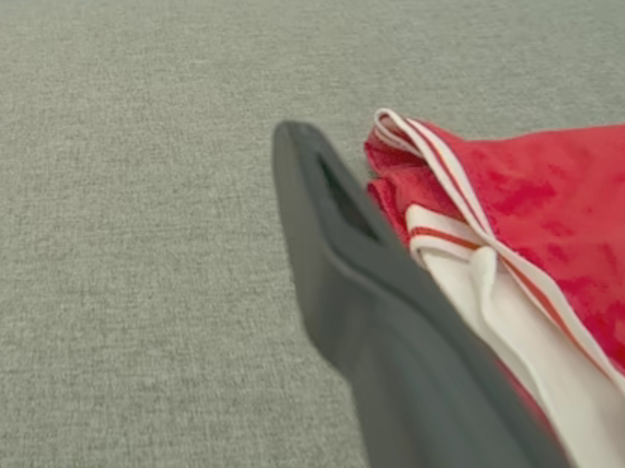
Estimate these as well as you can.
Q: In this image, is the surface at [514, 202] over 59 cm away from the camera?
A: no
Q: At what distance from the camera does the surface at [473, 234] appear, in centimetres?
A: The camera is 25.1 cm from the surface at [473, 234].
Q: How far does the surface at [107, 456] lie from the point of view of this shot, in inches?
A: I'd estimate 8.0 in.
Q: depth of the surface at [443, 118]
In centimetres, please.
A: About 33.2 cm from the camera.
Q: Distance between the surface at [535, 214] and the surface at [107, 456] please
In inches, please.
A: Just about 6.2 in.
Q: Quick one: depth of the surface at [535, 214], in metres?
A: It's about 0.271 m away.
